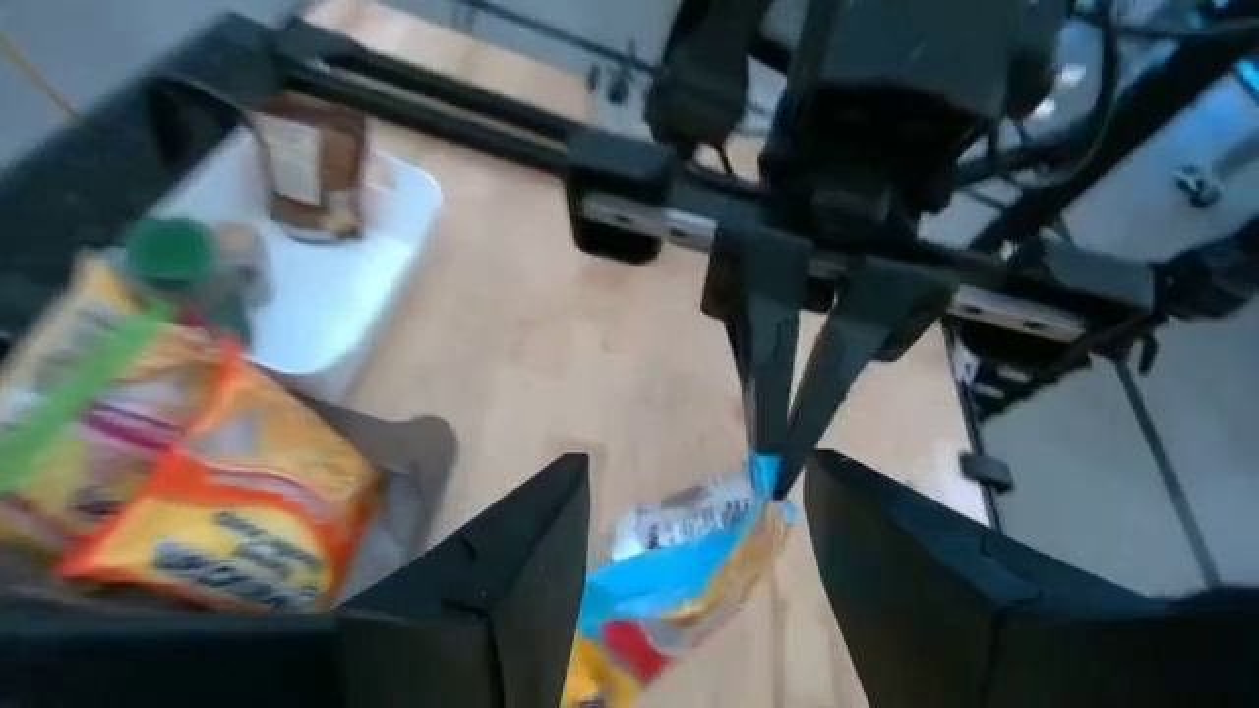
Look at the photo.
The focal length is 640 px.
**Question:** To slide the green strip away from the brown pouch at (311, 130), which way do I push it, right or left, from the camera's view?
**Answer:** left

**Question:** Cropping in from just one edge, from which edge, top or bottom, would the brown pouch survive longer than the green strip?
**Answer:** bottom

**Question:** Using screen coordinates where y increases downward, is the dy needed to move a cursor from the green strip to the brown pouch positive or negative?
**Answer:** negative

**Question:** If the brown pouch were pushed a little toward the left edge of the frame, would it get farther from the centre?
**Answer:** yes

